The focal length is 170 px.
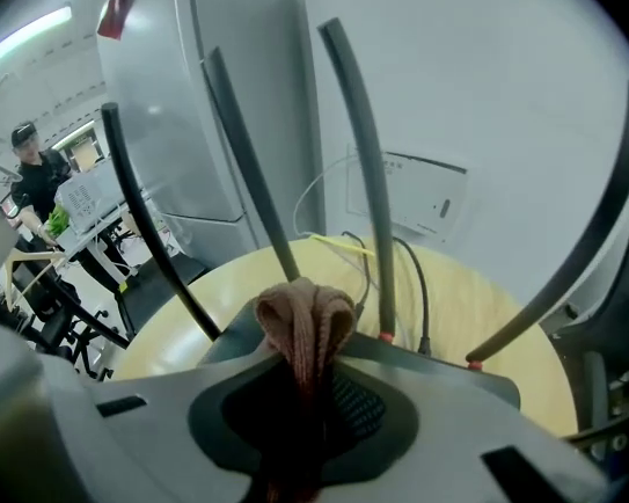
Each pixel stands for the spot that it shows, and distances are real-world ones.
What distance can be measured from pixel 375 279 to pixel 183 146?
48.4 cm

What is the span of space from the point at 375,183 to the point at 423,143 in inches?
16.46

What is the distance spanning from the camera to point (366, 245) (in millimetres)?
255

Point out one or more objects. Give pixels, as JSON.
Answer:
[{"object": "brown knitted cloth", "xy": [306, 318]}]

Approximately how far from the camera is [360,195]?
1.698 feet

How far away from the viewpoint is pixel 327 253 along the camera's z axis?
25.8cm

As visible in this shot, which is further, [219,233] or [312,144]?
[312,144]

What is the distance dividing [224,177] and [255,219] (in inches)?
6.33

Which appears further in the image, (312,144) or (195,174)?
(312,144)

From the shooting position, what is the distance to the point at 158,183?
0.45m

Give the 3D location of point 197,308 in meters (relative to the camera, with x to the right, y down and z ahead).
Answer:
(-0.092, 0.044, 0.116)

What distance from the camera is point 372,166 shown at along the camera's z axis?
69 millimetres

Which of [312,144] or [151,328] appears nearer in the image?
[151,328]

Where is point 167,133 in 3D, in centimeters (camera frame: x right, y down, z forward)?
(-35.1, -29.5, 30.1)

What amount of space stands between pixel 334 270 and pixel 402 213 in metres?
0.34

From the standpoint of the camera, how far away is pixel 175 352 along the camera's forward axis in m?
0.15

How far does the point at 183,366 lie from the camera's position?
140mm

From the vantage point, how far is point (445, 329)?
0.15 meters
